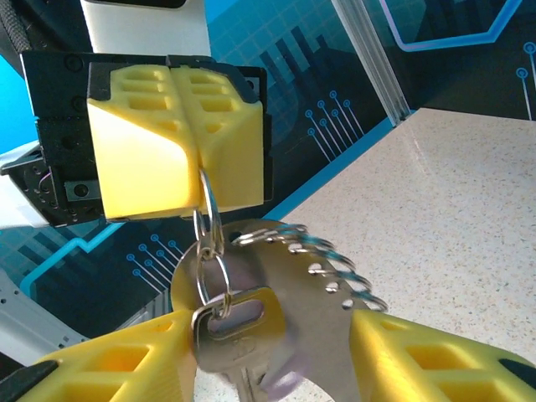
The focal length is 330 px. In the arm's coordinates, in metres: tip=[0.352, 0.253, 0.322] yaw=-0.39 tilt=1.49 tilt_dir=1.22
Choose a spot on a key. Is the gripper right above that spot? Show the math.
Key: at (235, 345)
Going straight down, the gripper lands at: (274, 326)
Offset right in the image ~ -0.010 m
Offset up in the image ~ -0.004 m
Image right, in the arm's axes = (cos(yaw), sin(yaw)) = (cos(-0.39), sin(-0.39)) = (0.925, -0.380)
Image up, in the arm's axes = (-sin(yaw), cos(yaw)) = (0.380, 0.925)
Move = offset right * image right + offset up * image up = -0.010 * (0.925, -0.380) + (-0.004) * (0.380, 0.925) = (-0.011, 0.000) m
New position = tip + move = (0.352, 0.253) + (-0.011, 0.000) = (0.341, 0.253) m
Length of the move = sqrt((-0.011)**2 + 0.000**2) = 0.011 m
Lined up (within 0.02 m)? 0.011 < 0.02, so yes
